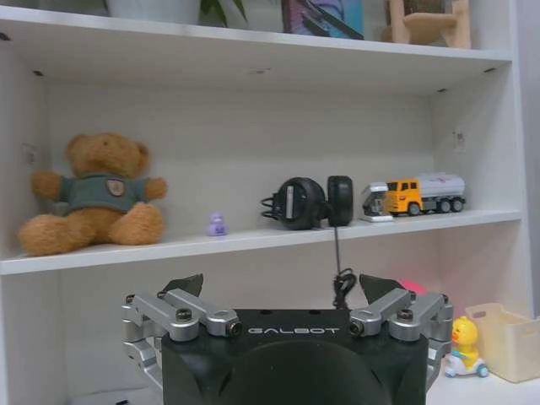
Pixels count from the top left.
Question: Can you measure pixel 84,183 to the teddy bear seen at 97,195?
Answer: Around 3.4 cm

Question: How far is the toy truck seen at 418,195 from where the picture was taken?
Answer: Around 75.0 cm

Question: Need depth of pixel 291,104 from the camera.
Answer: Around 80.6 cm

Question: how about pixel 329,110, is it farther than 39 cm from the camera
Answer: Yes

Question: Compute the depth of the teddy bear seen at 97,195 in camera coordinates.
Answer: Around 57.0 cm

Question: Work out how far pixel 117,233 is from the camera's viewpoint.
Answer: Around 53.1 cm

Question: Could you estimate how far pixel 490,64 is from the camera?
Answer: Around 70.8 cm

